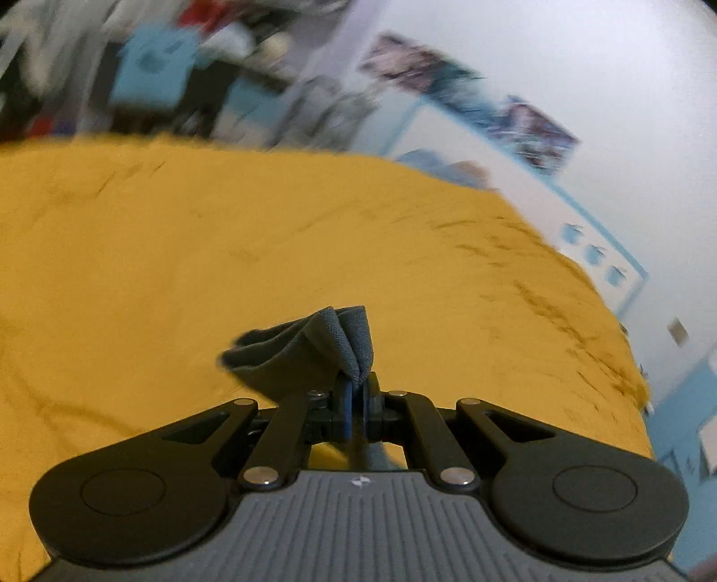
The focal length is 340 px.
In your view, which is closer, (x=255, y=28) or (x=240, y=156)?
(x=240, y=156)

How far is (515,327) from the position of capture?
828 mm

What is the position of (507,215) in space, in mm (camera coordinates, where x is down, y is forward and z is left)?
(-346, 1280, -607)

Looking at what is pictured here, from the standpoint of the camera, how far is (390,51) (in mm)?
1611

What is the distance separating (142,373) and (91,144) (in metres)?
0.440

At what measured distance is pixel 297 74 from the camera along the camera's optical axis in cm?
147.4

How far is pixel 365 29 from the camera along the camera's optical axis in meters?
1.540

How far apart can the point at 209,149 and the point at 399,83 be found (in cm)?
154.9

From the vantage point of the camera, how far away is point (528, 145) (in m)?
1.493

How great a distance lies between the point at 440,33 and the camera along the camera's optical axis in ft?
4.755

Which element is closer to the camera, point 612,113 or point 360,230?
point 360,230

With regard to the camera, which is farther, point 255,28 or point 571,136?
point 255,28

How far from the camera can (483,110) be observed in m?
1.531

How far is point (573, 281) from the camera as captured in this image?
120.4 centimetres

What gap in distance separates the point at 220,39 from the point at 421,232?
6.029ft

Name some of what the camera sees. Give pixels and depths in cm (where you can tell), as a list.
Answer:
- bedspread (179, 250): 40.0 cm
- pants (313, 349)

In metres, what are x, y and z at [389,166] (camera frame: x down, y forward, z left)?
(-0.459, 1.102, -0.098)

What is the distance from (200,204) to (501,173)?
61.84 inches
